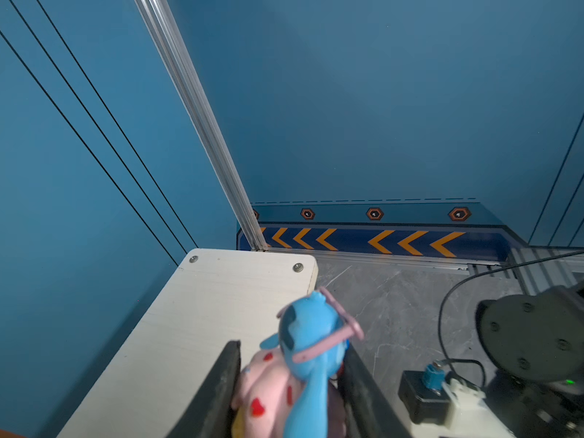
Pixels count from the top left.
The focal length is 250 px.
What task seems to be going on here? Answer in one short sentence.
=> A gripper seems to be picking up or moving a small toy figurine.
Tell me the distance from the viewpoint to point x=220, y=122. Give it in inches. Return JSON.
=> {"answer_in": 25}
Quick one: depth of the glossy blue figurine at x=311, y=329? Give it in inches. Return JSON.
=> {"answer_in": 3}
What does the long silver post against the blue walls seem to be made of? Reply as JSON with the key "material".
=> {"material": "metal"}
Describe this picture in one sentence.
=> A dark gripper holds a small blue and pink figurine with red spots in front of a white board, with blue walls, a grey floor, orange arrow markings and some dark equipment with a cable around it.
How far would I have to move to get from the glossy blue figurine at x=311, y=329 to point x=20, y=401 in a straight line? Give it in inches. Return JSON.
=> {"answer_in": 20}
